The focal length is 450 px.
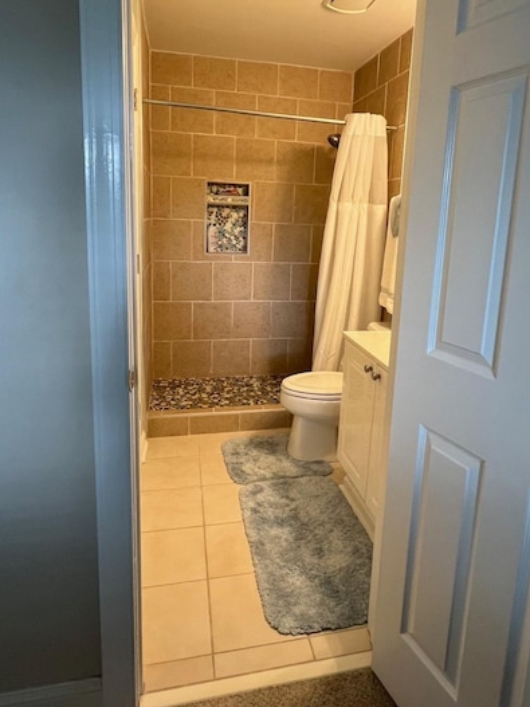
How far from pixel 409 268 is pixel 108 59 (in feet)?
2.79

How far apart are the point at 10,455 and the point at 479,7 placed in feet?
4.77

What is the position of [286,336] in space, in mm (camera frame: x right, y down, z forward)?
(178, -171, 3540)

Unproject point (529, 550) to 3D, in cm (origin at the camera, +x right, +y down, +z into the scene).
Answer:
(52, 37, 91)

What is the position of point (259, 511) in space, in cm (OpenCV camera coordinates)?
(-2, 71, 224)

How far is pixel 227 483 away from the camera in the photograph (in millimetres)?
2471

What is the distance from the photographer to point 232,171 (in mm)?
3137

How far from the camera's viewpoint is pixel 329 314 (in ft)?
9.43

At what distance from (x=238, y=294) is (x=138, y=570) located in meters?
2.33

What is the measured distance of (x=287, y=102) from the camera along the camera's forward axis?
3030 mm

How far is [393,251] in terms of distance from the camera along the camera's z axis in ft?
7.57

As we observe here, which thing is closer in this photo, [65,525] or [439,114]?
[439,114]

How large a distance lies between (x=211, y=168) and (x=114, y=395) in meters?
2.45

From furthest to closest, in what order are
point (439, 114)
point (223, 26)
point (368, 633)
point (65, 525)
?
point (223, 26)
point (368, 633)
point (65, 525)
point (439, 114)

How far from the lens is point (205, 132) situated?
3024 mm

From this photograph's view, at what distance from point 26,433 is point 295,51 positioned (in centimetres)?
277

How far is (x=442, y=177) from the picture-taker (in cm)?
99

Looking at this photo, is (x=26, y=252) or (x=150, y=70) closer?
(x=26, y=252)

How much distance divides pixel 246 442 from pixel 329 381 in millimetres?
666

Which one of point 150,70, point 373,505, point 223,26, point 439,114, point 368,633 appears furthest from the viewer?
point 150,70

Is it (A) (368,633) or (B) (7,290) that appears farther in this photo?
(A) (368,633)

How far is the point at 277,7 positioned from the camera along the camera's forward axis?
2.11 metres

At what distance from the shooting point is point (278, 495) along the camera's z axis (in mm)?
2362
